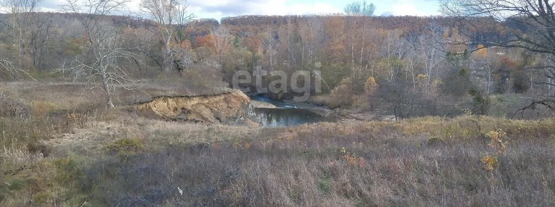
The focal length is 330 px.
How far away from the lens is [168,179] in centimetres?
554

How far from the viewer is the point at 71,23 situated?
47125 millimetres

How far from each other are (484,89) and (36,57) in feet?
137

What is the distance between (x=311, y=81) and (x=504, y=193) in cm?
4227

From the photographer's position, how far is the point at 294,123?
29.5 metres

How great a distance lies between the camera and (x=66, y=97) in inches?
682

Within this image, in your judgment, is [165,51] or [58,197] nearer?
[58,197]

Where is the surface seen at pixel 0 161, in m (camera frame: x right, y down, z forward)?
(-5.54, 1.16, 6.68)

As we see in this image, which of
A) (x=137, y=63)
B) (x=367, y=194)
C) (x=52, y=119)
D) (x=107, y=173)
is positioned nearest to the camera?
(x=367, y=194)

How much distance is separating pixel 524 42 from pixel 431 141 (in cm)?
390

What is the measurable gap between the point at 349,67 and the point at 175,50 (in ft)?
73.6

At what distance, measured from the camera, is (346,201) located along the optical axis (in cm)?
395

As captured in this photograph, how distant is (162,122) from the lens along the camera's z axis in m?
16.3

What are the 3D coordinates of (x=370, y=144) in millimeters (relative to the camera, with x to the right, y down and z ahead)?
(2503, 1103, 8945)

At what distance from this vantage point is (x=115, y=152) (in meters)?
8.91

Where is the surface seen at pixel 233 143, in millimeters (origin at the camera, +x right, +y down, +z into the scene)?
(-1481, 1345, 11203)

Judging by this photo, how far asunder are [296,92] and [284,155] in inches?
1536

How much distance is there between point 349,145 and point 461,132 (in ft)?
13.5

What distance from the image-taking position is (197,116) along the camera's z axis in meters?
24.2

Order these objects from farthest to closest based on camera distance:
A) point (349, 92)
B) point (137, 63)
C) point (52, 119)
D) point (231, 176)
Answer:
point (349, 92) → point (137, 63) → point (52, 119) → point (231, 176)

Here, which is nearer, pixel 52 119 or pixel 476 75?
pixel 52 119

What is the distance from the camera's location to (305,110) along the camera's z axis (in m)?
37.9
